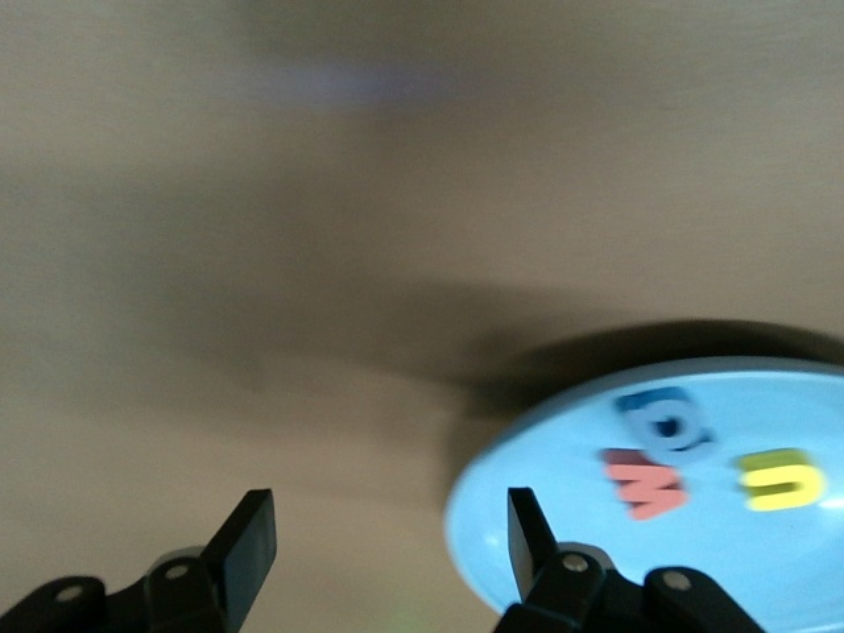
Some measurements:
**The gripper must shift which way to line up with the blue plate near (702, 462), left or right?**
right

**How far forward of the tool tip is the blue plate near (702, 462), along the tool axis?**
25 mm

